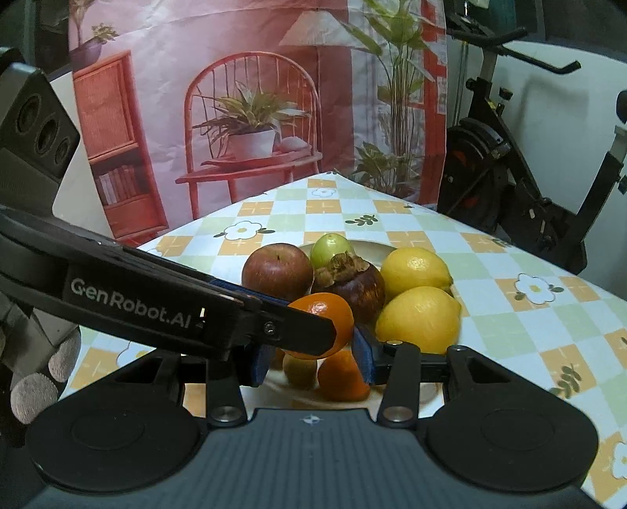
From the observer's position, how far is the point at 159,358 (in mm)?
80

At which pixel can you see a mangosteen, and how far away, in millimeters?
(349,286), 207 millimeters

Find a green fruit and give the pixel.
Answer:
[331, 247]

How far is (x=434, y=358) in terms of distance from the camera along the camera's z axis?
93 millimetres

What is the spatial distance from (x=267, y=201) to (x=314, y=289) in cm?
29.4

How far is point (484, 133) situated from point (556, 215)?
1.289ft

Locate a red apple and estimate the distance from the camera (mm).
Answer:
[278, 270], 227 mm

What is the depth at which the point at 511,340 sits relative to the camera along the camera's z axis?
0.210m

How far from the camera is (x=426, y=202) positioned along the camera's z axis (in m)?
1.085

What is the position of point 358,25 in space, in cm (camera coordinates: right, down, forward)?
(14.2, -70.2, 66.9)

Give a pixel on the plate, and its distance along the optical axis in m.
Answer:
(372, 251), 0.301 m

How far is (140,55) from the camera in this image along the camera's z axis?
1.790 ft

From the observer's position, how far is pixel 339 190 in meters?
0.502

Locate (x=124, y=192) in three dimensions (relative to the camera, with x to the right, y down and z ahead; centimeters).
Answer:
(-56.2, -19.8, 73.4)

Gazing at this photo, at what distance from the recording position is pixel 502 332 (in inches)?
8.63

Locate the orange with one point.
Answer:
(329, 313)

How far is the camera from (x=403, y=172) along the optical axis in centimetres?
98.1

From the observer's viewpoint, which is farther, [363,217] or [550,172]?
[550,172]

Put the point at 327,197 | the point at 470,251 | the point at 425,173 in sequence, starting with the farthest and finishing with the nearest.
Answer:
1. the point at 425,173
2. the point at 327,197
3. the point at 470,251

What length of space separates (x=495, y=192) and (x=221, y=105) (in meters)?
0.952

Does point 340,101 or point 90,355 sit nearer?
point 90,355

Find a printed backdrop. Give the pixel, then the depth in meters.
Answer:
(255,98), 0.727 meters

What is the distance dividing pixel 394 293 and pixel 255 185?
73.3 cm
